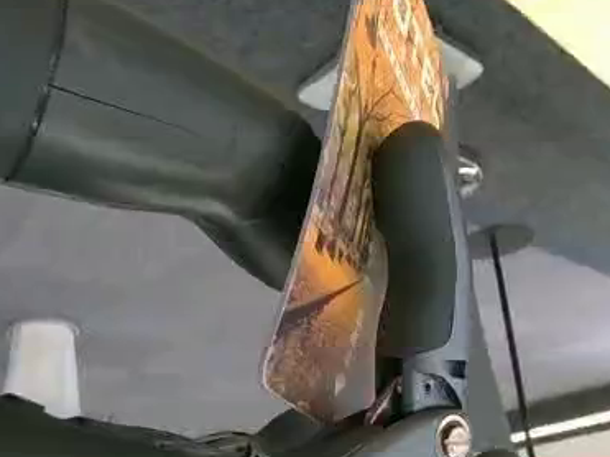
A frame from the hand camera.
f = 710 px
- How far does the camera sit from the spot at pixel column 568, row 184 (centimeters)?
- Roughly 213.5cm.
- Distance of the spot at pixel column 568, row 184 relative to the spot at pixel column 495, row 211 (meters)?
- Roughly 0.247m.
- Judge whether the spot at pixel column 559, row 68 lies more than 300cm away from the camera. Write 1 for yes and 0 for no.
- 0
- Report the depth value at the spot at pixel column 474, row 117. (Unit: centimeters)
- Roughly 177.0cm.
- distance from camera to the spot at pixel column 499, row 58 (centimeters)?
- Roughly 156.5cm.
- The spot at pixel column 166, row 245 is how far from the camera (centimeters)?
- Roughly 227.4cm.
